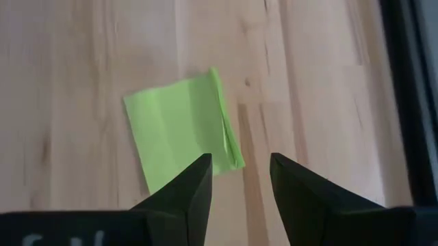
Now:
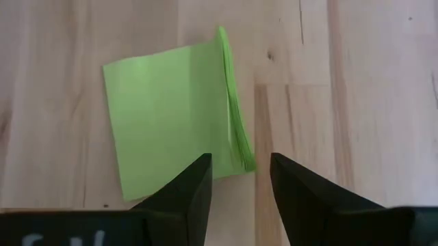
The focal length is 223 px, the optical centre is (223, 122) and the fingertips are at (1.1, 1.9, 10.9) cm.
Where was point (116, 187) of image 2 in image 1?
[143, 187]
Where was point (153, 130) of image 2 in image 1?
[166, 142]
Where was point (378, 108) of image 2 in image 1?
[322, 117]
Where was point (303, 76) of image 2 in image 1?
[271, 96]
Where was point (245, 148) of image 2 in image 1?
[235, 151]
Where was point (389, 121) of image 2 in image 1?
[330, 126]
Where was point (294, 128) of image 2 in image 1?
[267, 134]
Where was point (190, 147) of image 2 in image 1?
[195, 153]
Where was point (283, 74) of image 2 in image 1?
[257, 96]
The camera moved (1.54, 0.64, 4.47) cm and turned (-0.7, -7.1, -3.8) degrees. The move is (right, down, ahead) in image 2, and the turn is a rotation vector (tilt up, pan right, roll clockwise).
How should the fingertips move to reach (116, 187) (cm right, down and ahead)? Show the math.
In image 1: (143, 187)
Lens distortion: small
Without the rotation = (143, 187) rotated by (0.7, 7.1, 3.8) degrees = (169, 177)
Shift in x = 169 − 116 = 53 px
Pixels from centre = 169 − 223 = -54 px
Depth = (focal length × move right − pixels from centre × move ahead) ÷ shift = (223 × 1.54 − (-54) × 4.47) ÷ 53 = (343.42 − (-241.38)) ÷ 53 = 584.8 ÷ 53 = 11.0 cm
Right of the camera = (x − centre x) × depth ÷ focal length = (116 − 223) × 11.0 ÷ 223 = -5.3 cm
Down from the camera = (y − centre y) × depth ÷ focal length = (187 − 122) × 11.0 ÷ 223 = 3.2 cm
From the fingertips = (right, down, depth) − fingertips = (-5.3, 3.2, 11.0) − (1.1, 1.9, 10.9) = (-6.4, 1.3, 0.1) cm
Between the fingers? no
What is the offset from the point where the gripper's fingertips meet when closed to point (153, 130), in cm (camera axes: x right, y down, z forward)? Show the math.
In image 1: (166, 142)
Lens distortion: small
Without the rotation = (166, 142) rotated by (0.7, 7.1, 3.8) degrees = (194, 136)
Shift in x = 194 − 153 = 41 px
Pixels from centre = 194 − 223 = -29 px
Depth = (focal length × move right − pixels from centre × move ahead) ÷ shift = (223 × 1.54 − (-29) × 4.47) ÷ 41 = (343.42 − (-129.63)) ÷ 41 = 473.05 ÷ 41 = 11.5 cm
Right of the camera = (x − centre x) × depth ÷ focal length = (153 − 223) × 11.5 ÷ 223 = -3.6 cm
Down from the camera = (y − centre y) × depth ÷ focal length = (130 − 122) × 11.5 ÷ 223 = 0.4 cm
From the fingertips = (right, down, depth) − fingertips = (-3.6, 0.4, 11.5) − (1.1, 1.9, 10.9) = (-4.7, -1.5, 0.6) cm
Between the fingers? maybe
